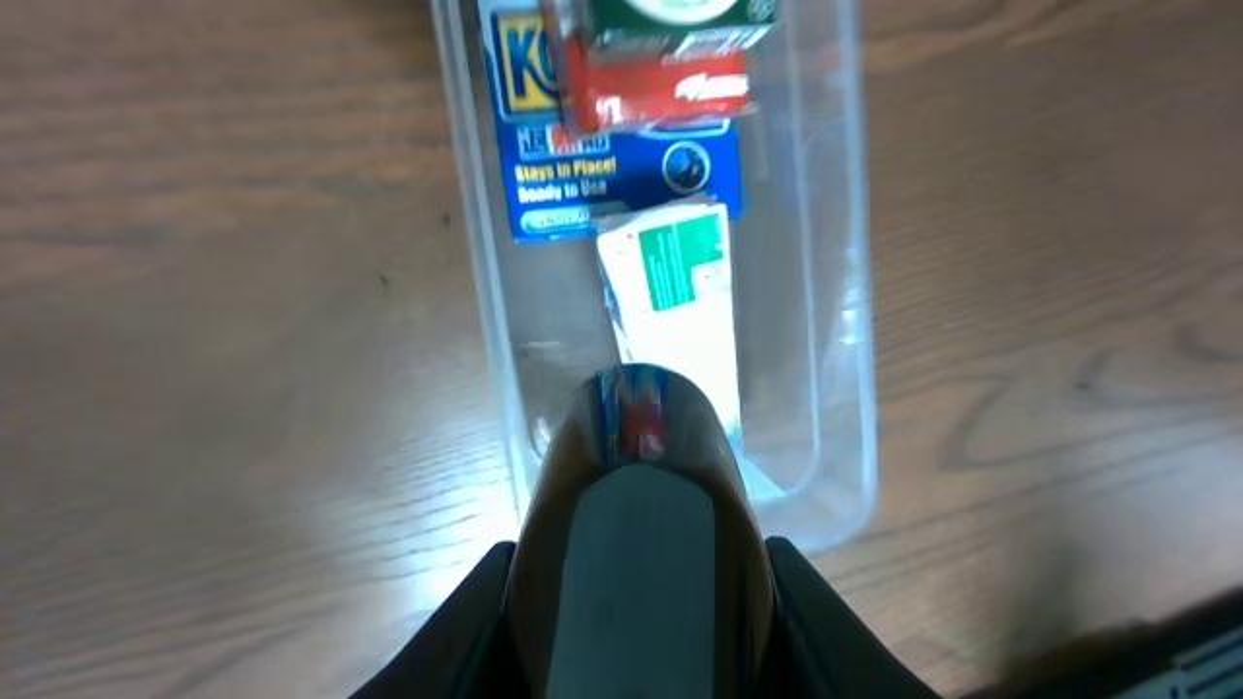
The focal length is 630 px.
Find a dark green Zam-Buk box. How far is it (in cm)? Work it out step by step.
Pixel: (680, 28)
Endpoints: (585, 29), (770, 29)
Apparent size = 770 - 585 = 185 px
Actual size ≈ 6.1 cm
Distance from the camera = focal length · actual size / apparent size = 630 · 6.1 / 185 = 20.8 cm
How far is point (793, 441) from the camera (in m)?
0.335
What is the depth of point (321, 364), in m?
0.280
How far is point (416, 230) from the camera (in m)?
0.279
